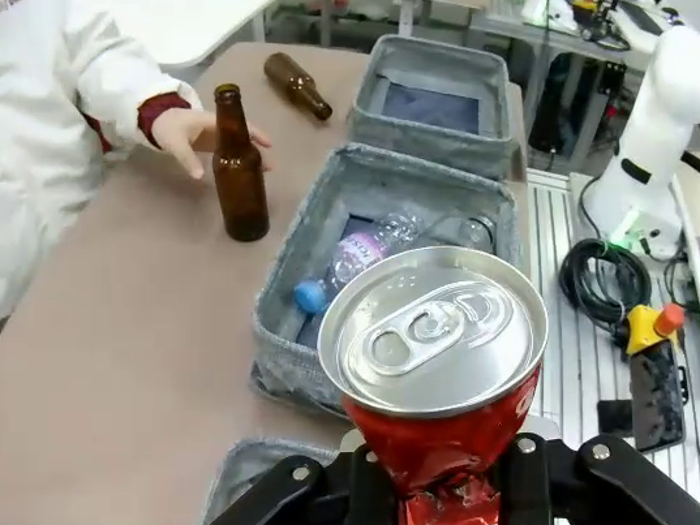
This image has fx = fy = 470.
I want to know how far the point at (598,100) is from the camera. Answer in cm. 163.3cm
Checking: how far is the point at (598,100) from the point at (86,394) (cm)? 191.6cm
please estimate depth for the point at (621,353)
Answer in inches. 24.8in
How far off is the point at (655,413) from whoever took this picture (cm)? 48.0cm
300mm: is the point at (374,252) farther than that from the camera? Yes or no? Yes
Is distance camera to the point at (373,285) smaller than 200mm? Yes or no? Yes
